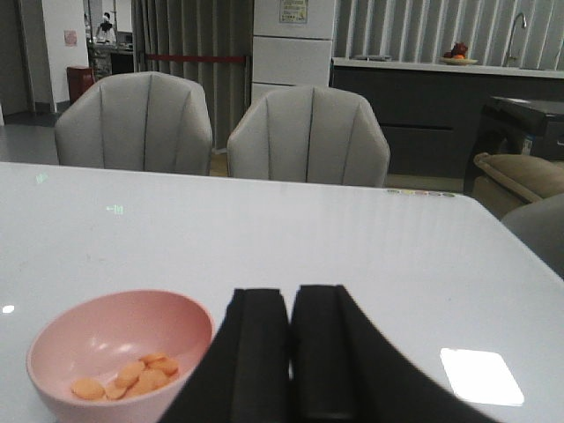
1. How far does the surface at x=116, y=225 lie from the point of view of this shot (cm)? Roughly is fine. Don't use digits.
sixty-seven centimetres
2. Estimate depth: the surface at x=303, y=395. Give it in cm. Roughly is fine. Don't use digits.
eight centimetres
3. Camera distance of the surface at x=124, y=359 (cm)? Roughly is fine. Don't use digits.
thirty-eight centimetres
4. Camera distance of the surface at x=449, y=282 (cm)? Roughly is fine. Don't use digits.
fifty-six centimetres
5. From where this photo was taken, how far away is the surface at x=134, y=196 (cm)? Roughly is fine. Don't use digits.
eighty centimetres
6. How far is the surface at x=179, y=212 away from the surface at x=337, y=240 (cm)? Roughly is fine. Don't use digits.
twenty-seven centimetres
